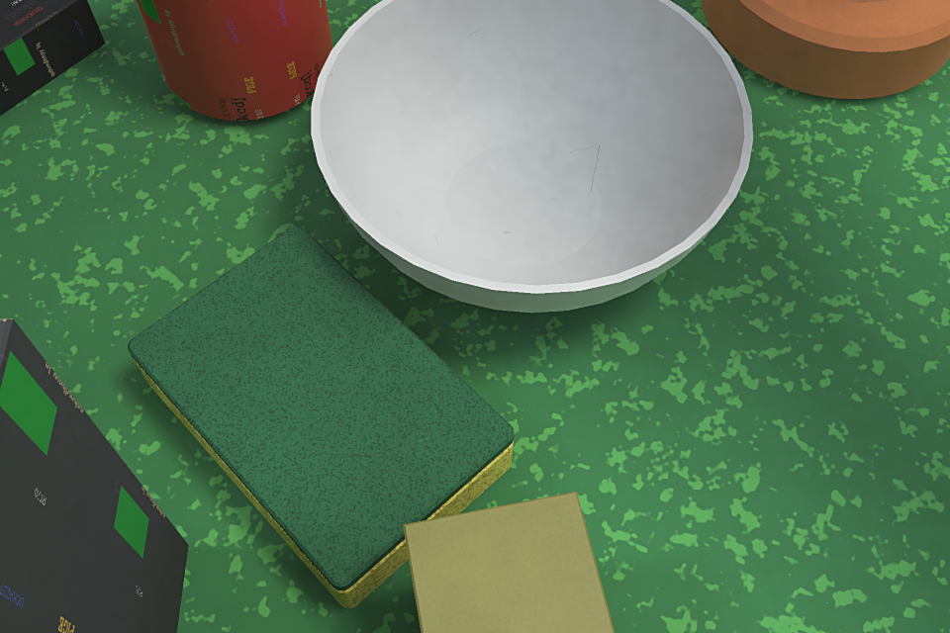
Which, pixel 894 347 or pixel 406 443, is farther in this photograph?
pixel 894 347

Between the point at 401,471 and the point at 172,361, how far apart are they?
0.285 feet

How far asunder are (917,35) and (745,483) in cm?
20.2

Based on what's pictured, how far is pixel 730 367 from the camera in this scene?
1.179ft

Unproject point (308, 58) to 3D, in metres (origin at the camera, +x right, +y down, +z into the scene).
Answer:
(-0.068, -0.106, 0.403)

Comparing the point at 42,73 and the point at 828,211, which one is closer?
the point at 828,211

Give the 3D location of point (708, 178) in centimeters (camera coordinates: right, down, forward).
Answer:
(8.5, -5.1, 36.1)

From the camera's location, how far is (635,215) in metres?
0.384

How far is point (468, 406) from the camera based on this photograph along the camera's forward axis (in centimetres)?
32.0

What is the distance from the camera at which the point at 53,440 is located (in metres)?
0.218

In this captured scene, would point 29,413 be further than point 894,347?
No

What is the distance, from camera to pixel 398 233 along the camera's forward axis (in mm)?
368

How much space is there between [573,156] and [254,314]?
14.9cm

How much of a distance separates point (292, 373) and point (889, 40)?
272 mm

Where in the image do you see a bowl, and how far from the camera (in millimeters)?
(531,143), 408 millimeters

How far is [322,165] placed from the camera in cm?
33.2

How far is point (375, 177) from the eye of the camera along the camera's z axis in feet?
1.237

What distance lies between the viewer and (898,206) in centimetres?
39.8
